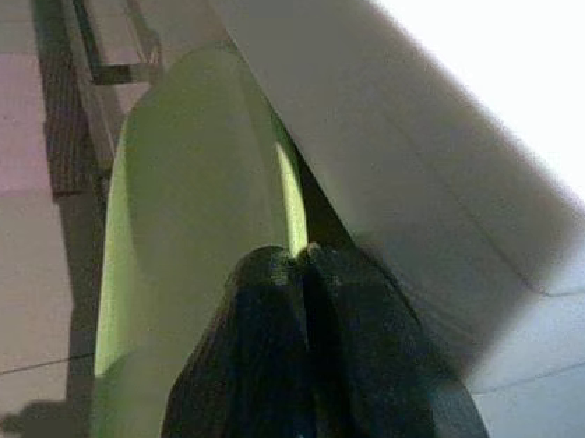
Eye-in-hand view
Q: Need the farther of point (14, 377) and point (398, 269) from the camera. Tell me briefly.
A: That would be point (14, 377).
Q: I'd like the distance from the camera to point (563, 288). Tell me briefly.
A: The camera is 0.067 m from point (563, 288).
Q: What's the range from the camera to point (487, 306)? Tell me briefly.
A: Looks like 0.075 m.
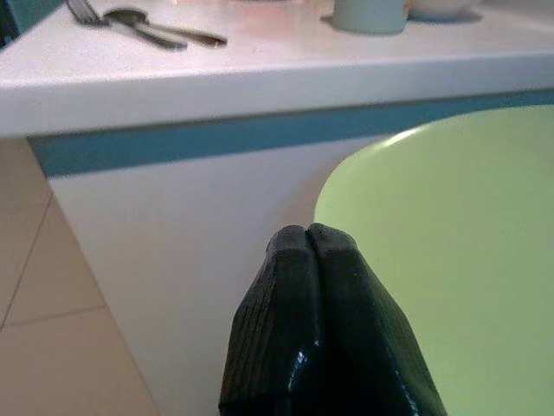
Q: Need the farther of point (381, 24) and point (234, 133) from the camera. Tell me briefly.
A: That would be point (381, 24).
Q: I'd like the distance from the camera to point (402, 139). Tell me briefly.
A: The camera is 0.277 m from point (402, 139).
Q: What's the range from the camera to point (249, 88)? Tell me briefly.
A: Looks like 0.265 m.
